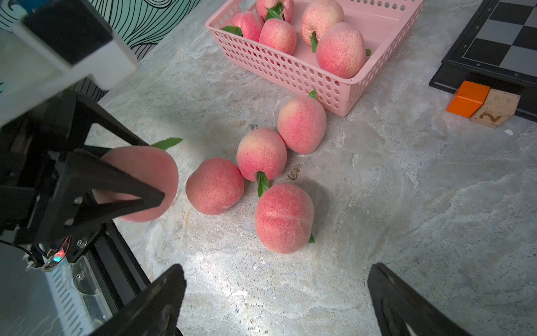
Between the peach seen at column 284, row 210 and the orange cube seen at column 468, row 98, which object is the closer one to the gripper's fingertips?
peach

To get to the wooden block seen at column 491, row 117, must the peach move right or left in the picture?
right

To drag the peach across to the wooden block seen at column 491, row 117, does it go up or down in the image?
up

